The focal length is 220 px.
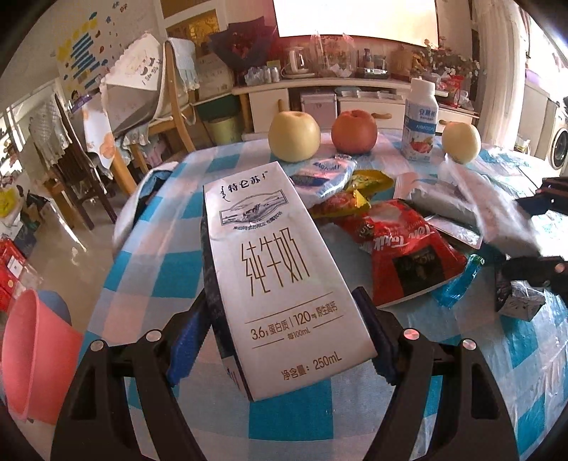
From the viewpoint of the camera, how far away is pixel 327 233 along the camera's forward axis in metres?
0.215

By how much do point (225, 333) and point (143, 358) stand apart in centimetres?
3.7

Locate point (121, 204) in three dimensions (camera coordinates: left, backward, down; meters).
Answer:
(1.173, -1.223, -0.217)

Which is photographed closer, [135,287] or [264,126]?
[135,287]

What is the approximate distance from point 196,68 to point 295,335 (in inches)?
62.86

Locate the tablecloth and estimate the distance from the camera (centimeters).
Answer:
[149, 255], 22.3 centimeters

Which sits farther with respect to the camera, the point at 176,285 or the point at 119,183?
the point at 119,183

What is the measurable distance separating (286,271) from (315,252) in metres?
0.016

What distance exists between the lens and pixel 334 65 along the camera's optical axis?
1.015 m

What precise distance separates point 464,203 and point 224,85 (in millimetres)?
1516

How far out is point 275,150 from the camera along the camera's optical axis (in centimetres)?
30.5

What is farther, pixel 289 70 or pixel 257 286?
pixel 289 70

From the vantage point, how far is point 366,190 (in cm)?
20.0

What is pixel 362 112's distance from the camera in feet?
0.961

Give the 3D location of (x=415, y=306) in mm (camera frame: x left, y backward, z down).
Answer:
(-106, -148, 59)

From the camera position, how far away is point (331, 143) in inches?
14.02

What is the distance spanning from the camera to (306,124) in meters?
0.282

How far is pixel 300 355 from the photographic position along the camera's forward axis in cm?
7.5

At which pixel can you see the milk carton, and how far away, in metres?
(280, 270), 0.095 metres
